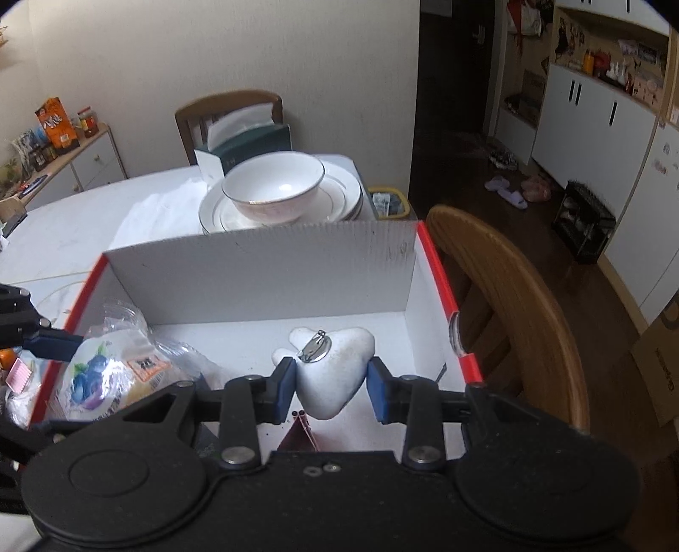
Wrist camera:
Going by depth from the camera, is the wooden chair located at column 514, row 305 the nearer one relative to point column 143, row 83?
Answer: yes
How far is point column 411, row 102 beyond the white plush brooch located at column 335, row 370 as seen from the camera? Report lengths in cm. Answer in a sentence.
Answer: Relative to the white plush brooch located at column 335, row 370, point column 411, row 102 is further back by 91.2 cm.
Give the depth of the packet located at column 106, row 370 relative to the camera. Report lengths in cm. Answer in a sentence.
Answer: The packet located at column 106, row 370 has a depth from the camera of 12.6 cm.
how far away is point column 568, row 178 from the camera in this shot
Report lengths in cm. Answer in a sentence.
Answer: Looking through the camera, point column 568, row 178 is about 155.2 cm away.
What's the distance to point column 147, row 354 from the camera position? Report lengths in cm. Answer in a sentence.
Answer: The distance between the lens and point column 147, row 354 is 14.1 cm.
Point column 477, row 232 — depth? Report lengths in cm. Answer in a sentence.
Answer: The camera sees point column 477, row 232 at a depth of 35.8 cm.
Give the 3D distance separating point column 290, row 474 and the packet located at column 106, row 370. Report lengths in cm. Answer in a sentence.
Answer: The actual distance between point column 290, row 474 and the packet located at column 106, row 370 is close to 13.0 cm.
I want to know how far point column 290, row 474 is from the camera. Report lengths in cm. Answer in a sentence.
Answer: The depth of point column 290, row 474 is 5.1 cm.
